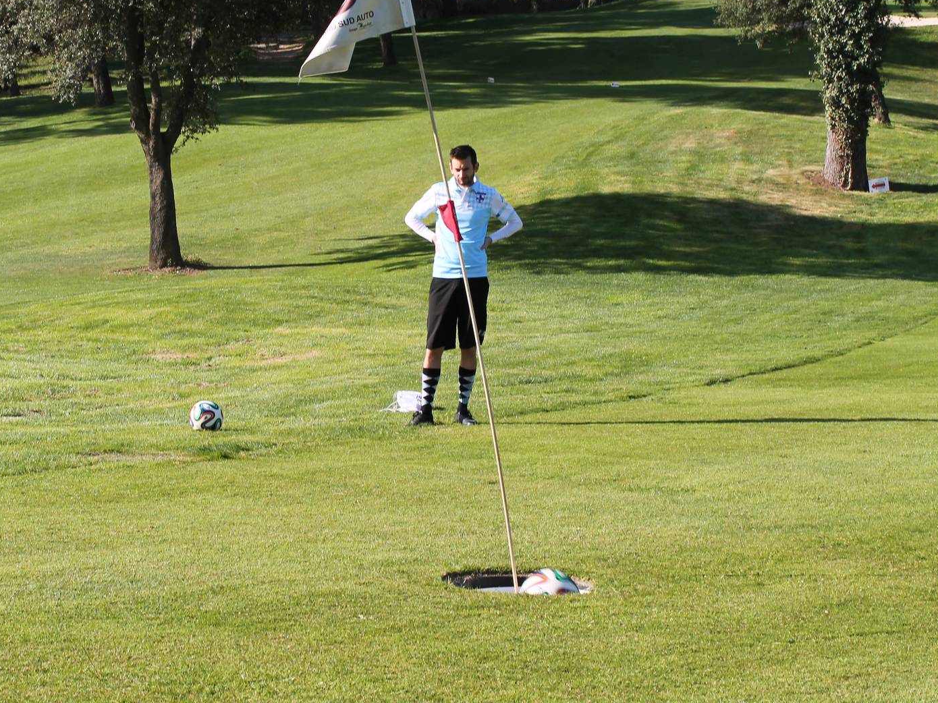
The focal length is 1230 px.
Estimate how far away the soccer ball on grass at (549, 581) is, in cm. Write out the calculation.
Edges: (519, 589), (579, 589)
Real size ≈ 30.6 cm
Apparent size = 579 - 519 = 60 px
Depth = focal length * real size / apparent size = 1230 * 30.6 / 60 = 627.3 cm
